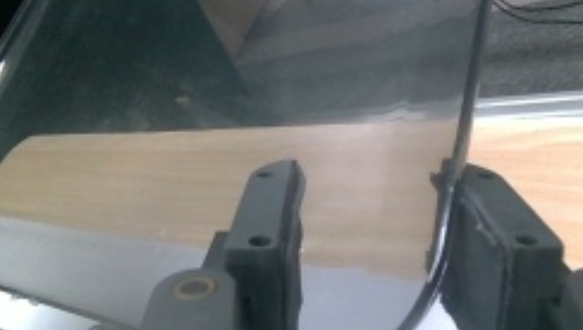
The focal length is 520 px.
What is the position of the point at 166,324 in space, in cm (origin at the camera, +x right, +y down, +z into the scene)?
(-1.5, 1.9, 6.4)

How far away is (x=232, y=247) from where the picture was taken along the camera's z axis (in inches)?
3.00

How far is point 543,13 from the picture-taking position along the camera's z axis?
124.0cm

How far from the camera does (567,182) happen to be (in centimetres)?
22.1

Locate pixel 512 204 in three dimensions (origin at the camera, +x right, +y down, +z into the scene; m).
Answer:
(0.036, 0.006, 0.082)

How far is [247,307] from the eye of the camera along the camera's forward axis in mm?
77

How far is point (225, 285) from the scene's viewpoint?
0.232 ft

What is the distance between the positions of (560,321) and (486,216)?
0.02 m

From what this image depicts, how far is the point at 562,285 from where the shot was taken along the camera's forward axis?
2.69 inches

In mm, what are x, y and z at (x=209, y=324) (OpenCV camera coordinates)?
(-10, 19, 63)

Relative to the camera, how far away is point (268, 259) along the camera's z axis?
0.247 feet

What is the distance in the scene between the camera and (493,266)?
2.86 inches

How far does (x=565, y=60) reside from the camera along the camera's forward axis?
3.662 ft
